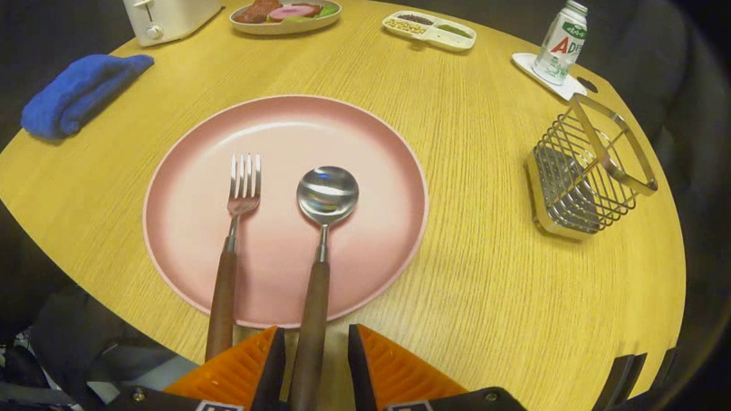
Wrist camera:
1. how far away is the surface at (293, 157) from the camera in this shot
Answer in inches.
8.9 inches
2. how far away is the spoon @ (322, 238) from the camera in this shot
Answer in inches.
7.2 inches
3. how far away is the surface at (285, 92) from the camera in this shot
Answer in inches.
11.3 inches
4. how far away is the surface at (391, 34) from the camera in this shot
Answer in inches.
16.2 inches
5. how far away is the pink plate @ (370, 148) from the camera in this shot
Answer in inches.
9.1 inches
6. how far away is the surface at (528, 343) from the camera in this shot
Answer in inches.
6.7 inches
